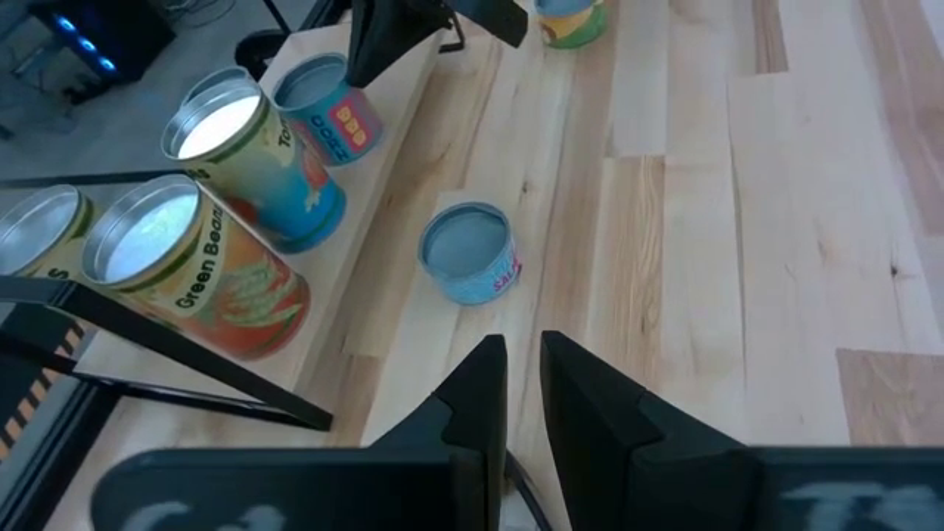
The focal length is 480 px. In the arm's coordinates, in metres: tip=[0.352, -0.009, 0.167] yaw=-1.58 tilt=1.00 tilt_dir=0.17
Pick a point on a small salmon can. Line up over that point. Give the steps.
Small salmon can: pixel (326, 108)
Spot straight below the gripper: (586, 500)
Offset right in the image: about -0.144 m
Offset up in the image: about 0.247 m
Image right, in the arm's axes = (cos(yaw), sin(yaw)) = (cos(-1.58), sin(-1.58)) = (-0.009, -1.000)
Image up, in the arm's axes = (-sin(yaw), cos(yaw)) = (1.000, -0.009)
Move = offset right * image right + offset up * image up = -0.144 * (-0.009, -1.000) + 0.247 * (1.000, -0.009) = (0.248, 0.142) m
Target = tip + move = (0.352, -0.009) + (0.248, 0.142) = (0.600, 0.133) m
Distance to move = sqrt(0.248^2 + 0.142^2) = 0.286 m
Already lined up (within 0.02 m)? 0.286 >= 0.02, so no
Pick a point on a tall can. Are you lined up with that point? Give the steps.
Tall can: pixel (233, 145)
Spot straight below the gripper: (586, 500)
Offset right in the image: about -0.164 m
Offset up in the image: about 0.166 m
Image right, in the arm's axes = (cos(yaw), sin(yaw)) = (cos(-1.58), sin(-1.58)) = (-0.009, -1.000)
Image up, in the arm's axes = (-sin(yaw), cos(yaw)) = (1.000, -0.009)
Move = offset right * image right + offset up * image up = -0.164 * (-0.009, -1.000) + 0.166 * (1.000, -0.009) = (0.167, 0.163) m
Target = tip + move = (0.352, -0.009) + (0.167, 0.163) = (0.519, 0.154) m
Distance to move = sqrt(0.167^2 + 0.163^2) = 0.233 m
Lined up (within 0.02 m)? 0.233 >= 0.02, so no
